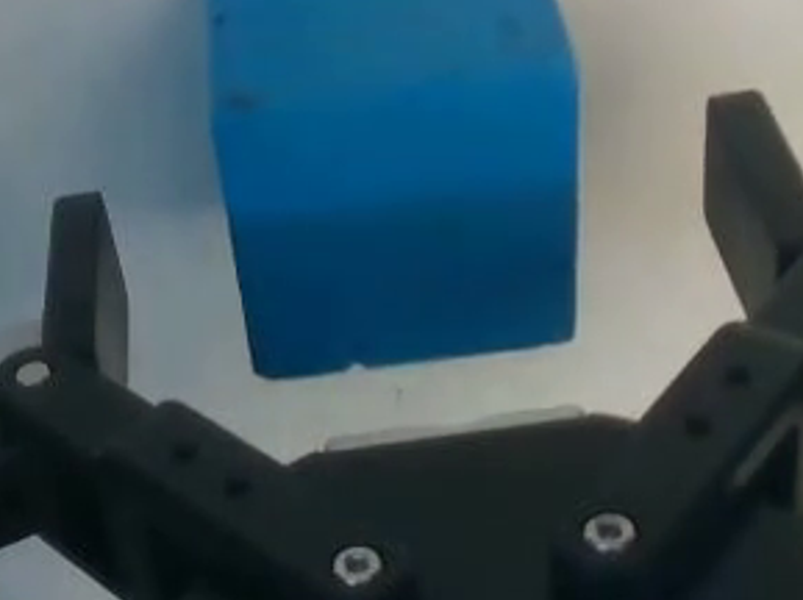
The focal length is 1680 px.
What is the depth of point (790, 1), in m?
0.273
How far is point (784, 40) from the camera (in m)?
0.277
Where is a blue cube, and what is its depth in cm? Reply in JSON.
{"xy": [393, 59], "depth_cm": 23.2}
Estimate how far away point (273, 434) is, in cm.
33.2
